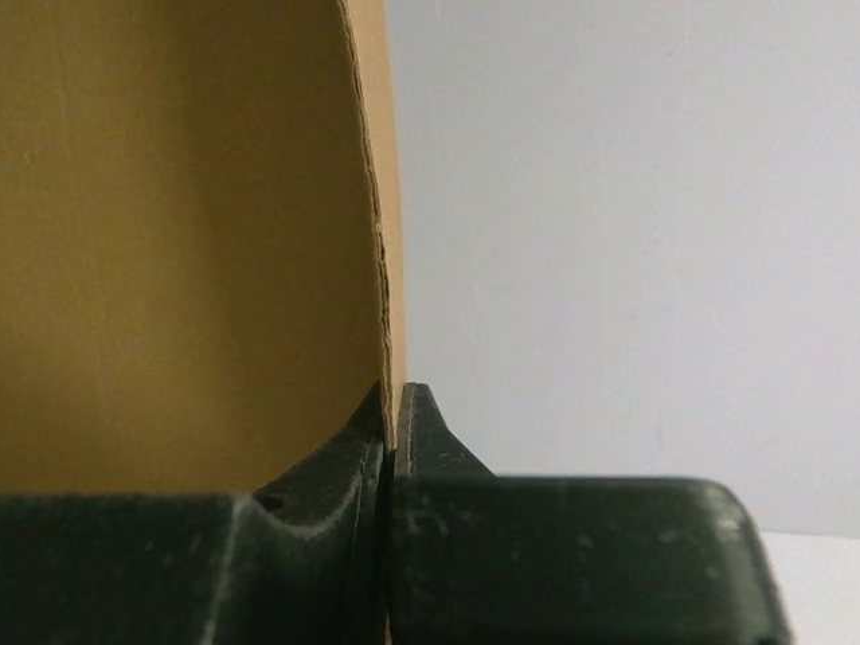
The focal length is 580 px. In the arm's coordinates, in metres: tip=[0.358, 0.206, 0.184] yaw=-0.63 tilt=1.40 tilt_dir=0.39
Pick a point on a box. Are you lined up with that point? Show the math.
Box: pixel (122, 231)
Where the gripper would land if lowered straight down: (96, 392)
Offset right in the picture: about -0.011 m, after correcting for the viewing angle (in raw pixels, the point is right of the landing spot)
Offset up in the picture: about 0.048 m
Picture right, in the arm's axes = (cos(yaw), sin(yaw)) = (cos(-0.63), sin(-0.63)) = (0.808, -0.589)
Picture up, in the arm's axes = (-sin(yaw), cos(yaw)) = (0.589, 0.808)
Move = offset right * picture right + offset up * picture up = -0.011 * (0.808, -0.589) + 0.048 * (0.589, 0.808) = (0.019, 0.045) m
New position = tip + move = (0.358, 0.206) + (0.019, 0.045) = (0.377, 0.251) m
Distance to move = sqrt(0.019^2 + 0.045^2) = 0.049 m
Lined up (within 0.02 m)? 0.049 >= 0.02, so no
